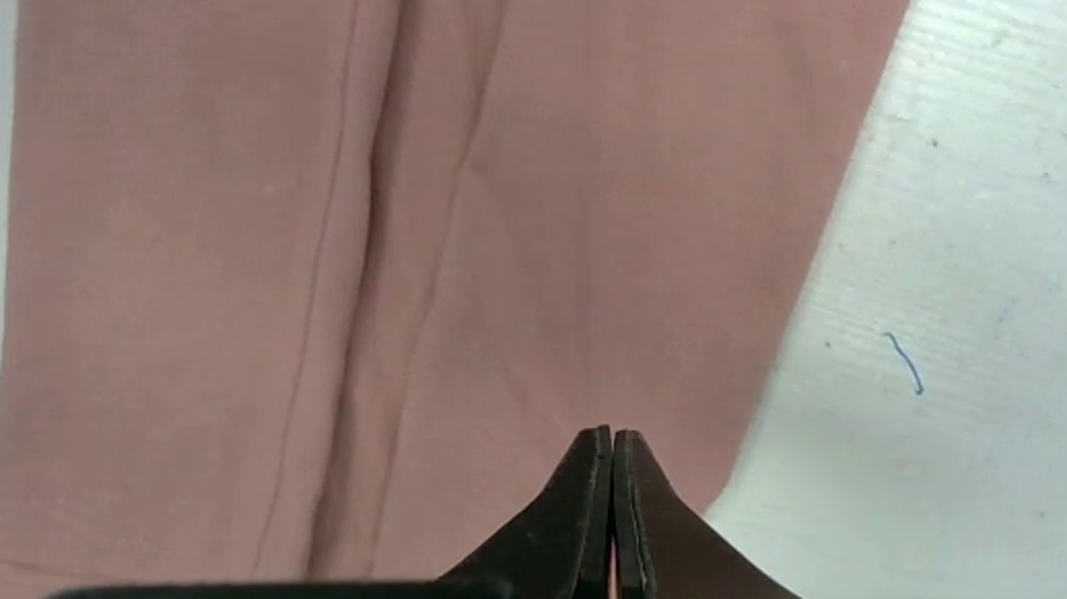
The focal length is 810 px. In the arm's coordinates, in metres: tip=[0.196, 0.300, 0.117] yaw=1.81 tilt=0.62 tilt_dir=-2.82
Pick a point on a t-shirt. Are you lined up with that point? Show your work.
T-shirt: pixel (355, 155)
Where the gripper would land if lowered vertically: (637, 323)
Error right in the picture ≈ -0.082 m
Error up in the picture ≈ 0.052 m
Picture right, in the arm's axes = (cos(yaw), sin(yaw)) = (cos(1.81), sin(1.81)) = (-0.237, 0.972)
Picture up, in the arm's axes = (-sin(yaw), cos(yaw)) = (-0.972, -0.237)
Move = error right × picture right + error up × picture up = -0.082 × (-0.237, 0.972) + 0.052 × (-0.972, -0.237) = (-0.031, -0.092) m
Target = tip + move = (0.196, 0.300) + (-0.031, -0.092) = (0.165, 0.208) m
Length of the move = √((-0.031)² + (-0.092)²) = 0.097 m
Lined up (within 0.02 m)? 0.097 ≥ 0.02, so no
